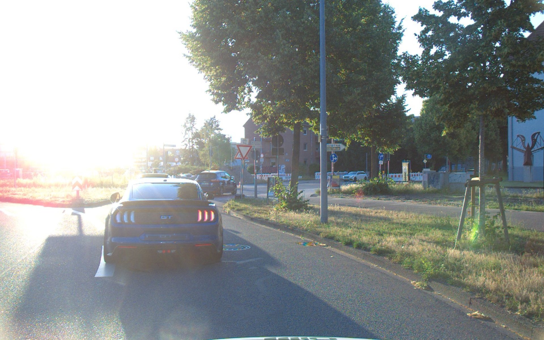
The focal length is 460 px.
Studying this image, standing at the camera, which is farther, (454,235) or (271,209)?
(271,209)

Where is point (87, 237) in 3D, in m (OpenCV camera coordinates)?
(-4.48, 1.57, 10.84)

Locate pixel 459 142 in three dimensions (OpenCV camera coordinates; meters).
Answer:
(25.25, -3.18, 62.93)

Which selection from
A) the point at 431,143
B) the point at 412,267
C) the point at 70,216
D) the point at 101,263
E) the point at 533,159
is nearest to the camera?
the point at 412,267

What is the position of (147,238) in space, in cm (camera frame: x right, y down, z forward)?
(-189, 99, 669)

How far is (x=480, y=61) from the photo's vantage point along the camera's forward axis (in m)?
8.49

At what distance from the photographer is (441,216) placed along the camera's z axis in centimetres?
1349

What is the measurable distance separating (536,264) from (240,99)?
14.1 m

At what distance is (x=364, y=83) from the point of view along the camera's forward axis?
51.2 ft

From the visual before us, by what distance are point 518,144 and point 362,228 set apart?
41460mm

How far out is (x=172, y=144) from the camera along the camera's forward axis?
34594 millimetres

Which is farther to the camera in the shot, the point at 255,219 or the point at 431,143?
the point at 431,143

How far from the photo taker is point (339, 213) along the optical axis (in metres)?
15.7

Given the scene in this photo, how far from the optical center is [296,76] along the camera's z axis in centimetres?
1406

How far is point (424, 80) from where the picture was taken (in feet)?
29.7

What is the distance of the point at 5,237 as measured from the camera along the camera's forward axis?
34.8 ft

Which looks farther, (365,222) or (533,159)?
(533,159)

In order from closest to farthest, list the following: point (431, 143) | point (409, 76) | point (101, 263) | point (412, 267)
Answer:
point (412, 267)
point (101, 263)
point (409, 76)
point (431, 143)

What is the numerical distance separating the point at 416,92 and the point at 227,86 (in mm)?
8446

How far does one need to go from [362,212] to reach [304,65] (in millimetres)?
5144

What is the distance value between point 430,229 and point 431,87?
10.4ft

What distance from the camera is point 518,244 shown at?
327 inches

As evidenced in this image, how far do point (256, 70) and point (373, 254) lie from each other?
27.2 ft
